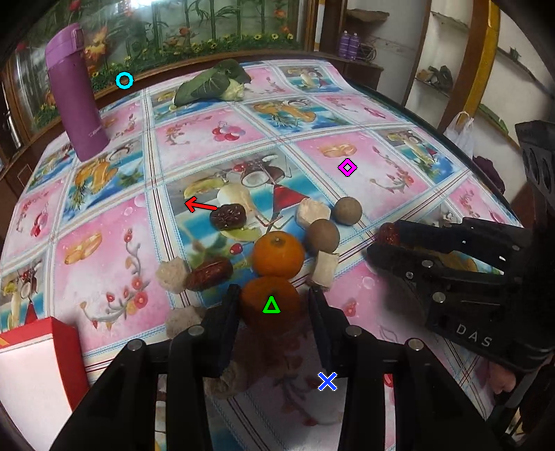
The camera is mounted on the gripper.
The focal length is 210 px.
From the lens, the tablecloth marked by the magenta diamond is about 213 mm away.
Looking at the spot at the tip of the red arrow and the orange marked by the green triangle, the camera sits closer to the orange marked by the green triangle.
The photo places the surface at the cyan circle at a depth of 666 mm.
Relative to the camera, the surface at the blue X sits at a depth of 100 mm.
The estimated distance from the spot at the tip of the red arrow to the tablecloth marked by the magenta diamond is 164 mm.
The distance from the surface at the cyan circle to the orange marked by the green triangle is 1263 mm.
